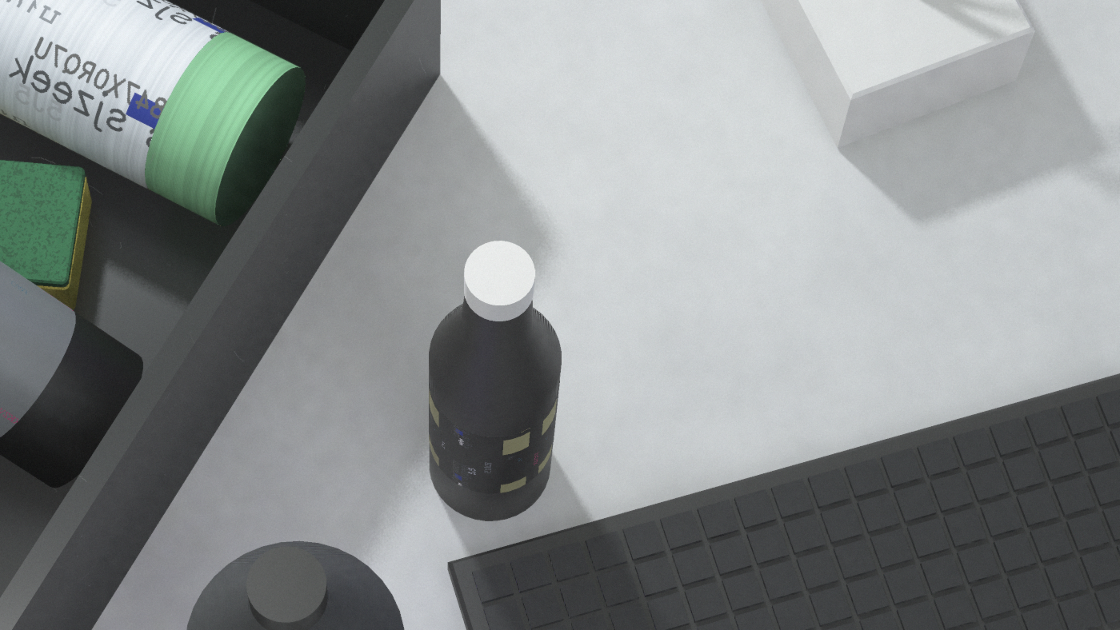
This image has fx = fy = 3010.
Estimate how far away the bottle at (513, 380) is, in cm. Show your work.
Actual size ~ 5.8 cm
Edge pixels: (429, 380), (559, 380)
Size in pixels = 559 - 429 = 130 px
Depth = focal length * actual size / size in pixels = 3010 * 5.8 / 130 = 134.3 cm
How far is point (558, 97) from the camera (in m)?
1.562
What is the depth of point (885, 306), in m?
1.523
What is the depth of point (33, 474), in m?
1.428
